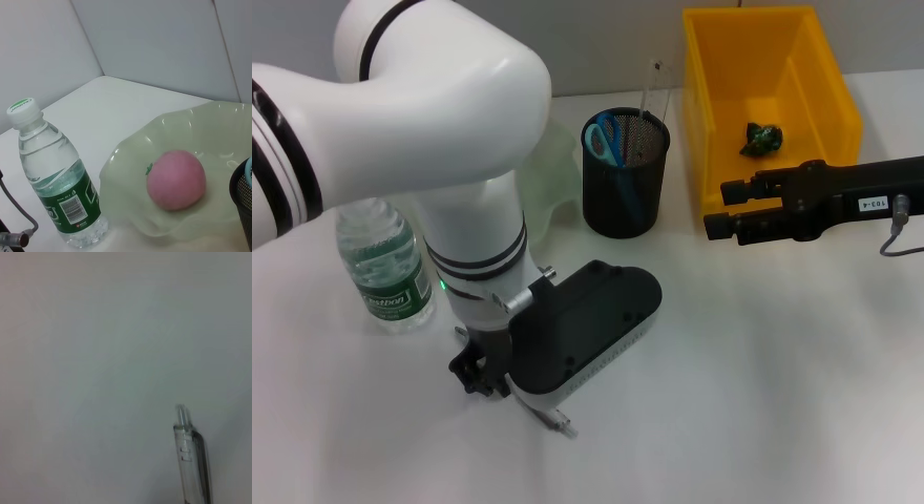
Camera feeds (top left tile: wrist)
Input: Tell me how wide the peach seen at column 175, row 180 is. (in centimetres)
Output: It's about 6.6 cm across.
